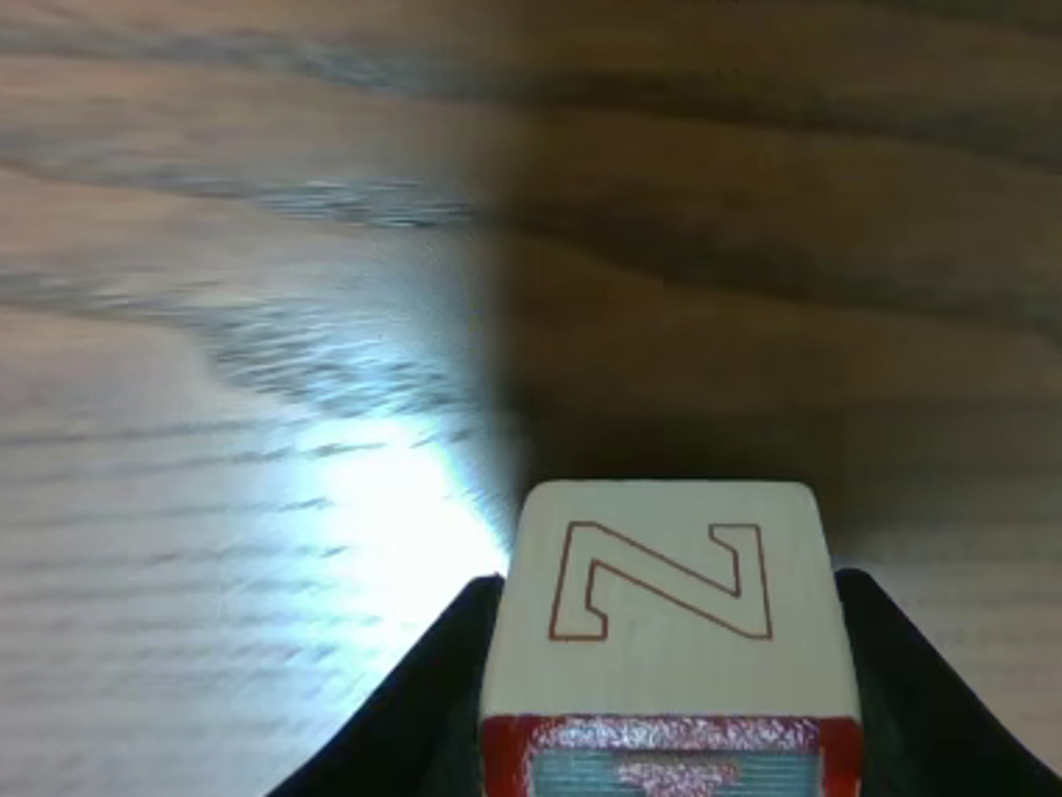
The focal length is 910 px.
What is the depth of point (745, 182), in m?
0.093
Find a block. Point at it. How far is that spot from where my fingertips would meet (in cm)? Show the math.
Where the fingertips would meet: at (653, 648), depth ≈ 9.5 cm
Block: at (673, 712), depth ≈ 6.9 cm
Forward = object depth − fingertip depth = 6.9 − 9.5 = -2.6 cm
Right of the fingertips ≈ 0.2 cm
Down from the fingertips ≈ -0.5 cm
Straight-line distance = √(forward² + right² + down²) = √((-2.6)² + 0.2² + (-0.5)²) = 2.7 cm
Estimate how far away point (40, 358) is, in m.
0.099
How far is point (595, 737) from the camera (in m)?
0.069
